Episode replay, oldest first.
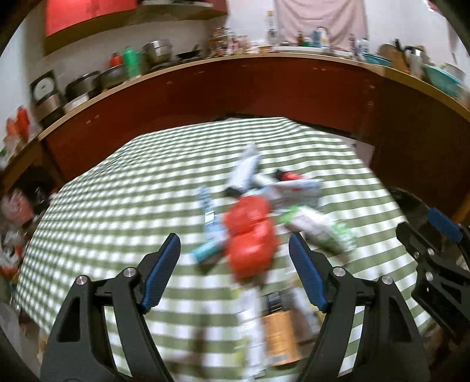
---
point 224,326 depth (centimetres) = 13.3
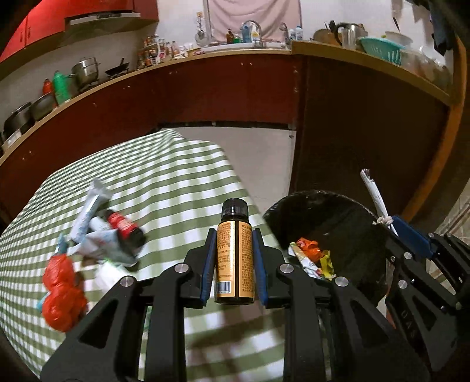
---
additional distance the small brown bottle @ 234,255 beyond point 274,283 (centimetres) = 2.8
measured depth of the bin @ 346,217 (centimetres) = 28.9
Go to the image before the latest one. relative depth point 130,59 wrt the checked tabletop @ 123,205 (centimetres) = 76.0
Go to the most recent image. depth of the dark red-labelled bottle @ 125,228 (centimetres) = 16.2
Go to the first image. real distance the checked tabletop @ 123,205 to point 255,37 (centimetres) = 235.9
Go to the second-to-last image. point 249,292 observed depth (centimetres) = 14.4
